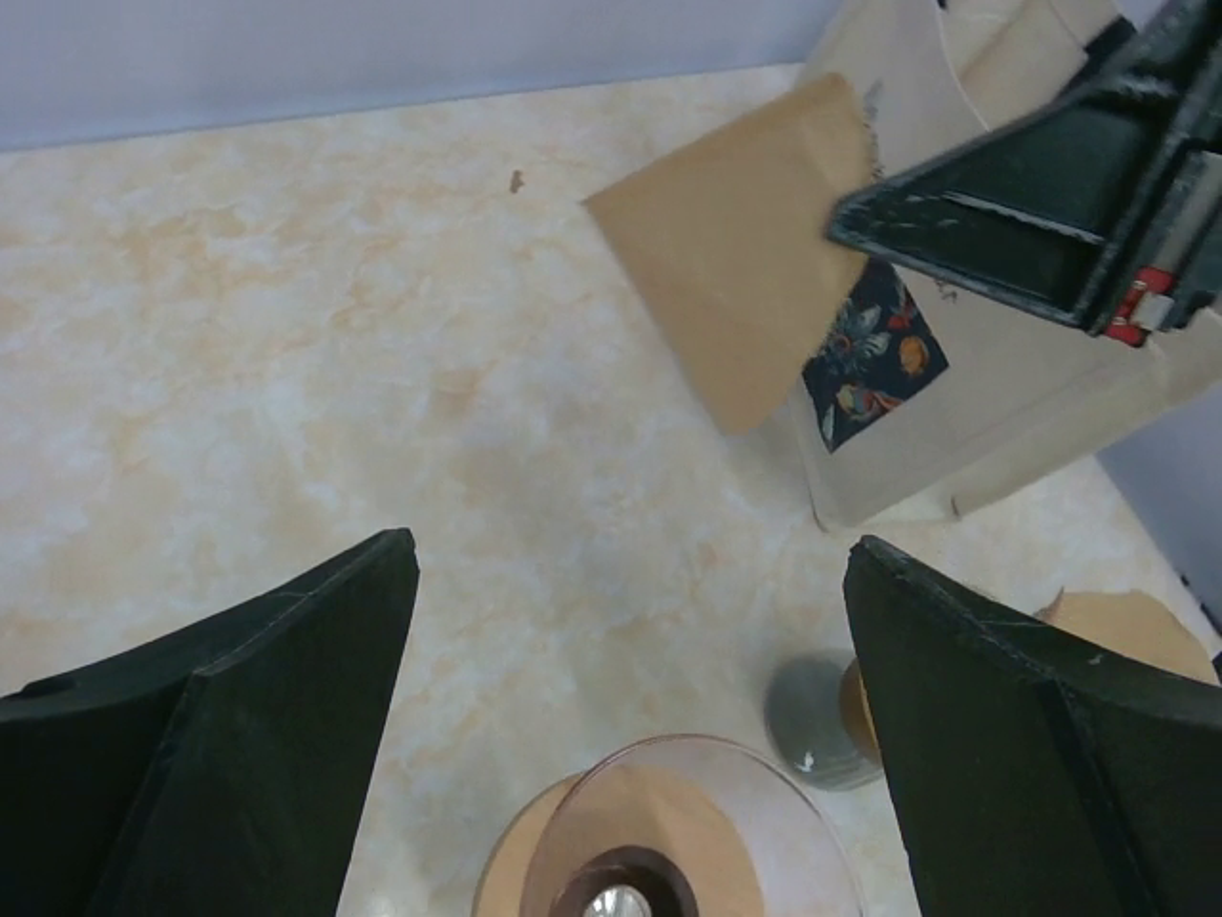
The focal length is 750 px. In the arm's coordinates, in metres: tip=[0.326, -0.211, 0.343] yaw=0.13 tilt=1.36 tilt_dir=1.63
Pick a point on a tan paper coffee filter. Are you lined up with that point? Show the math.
Tan paper coffee filter: pixel (715, 230)
Going straight down, the gripper lands at: (438, 743)
Offset right in the image: about 0.049 m
Offset up in the image: about 0.145 m
Image right, in the arm's axes = (cos(yaw), sin(yaw)) = (cos(0.13), sin(0.13)) = (0.992, 0.130)
Image up, in the arm's axes = (-sin(yaw), cos(yaw)) = (-0.130, 0.992)
Move = offset right * image right + offset up * image up = 0.049 * (0.992, 0.130) + 0.145 * (-0.130, 0.992) = (0.030, 0.150) m
New position = tip + move = (0.326, -0.211) + (0.030, 0.150) = (0.356, -0.061) m
Length of the move = sqrt(0.030^2 + 0.150^2) = 0.153 m
Lined up (within 0.02 m)? 0.153 >= 0.02, so no
